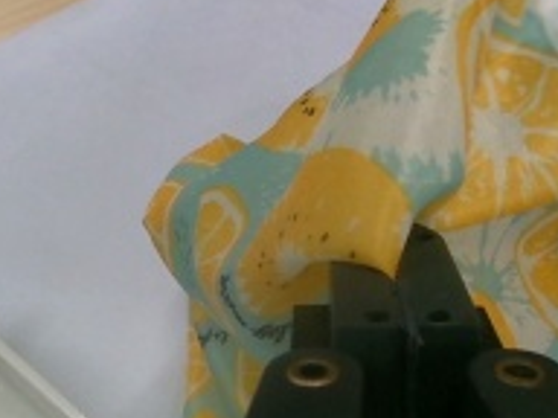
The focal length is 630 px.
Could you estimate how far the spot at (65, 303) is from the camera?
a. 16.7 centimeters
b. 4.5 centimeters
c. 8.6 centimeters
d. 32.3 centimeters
d
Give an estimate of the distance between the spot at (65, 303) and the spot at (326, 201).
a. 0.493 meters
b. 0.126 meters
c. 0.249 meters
c
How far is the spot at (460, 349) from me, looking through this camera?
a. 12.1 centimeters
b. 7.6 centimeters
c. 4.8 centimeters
b
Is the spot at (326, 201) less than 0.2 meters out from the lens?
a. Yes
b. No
a
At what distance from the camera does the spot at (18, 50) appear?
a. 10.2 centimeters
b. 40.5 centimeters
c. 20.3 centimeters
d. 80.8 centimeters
b
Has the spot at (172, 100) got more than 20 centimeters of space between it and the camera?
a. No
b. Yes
b
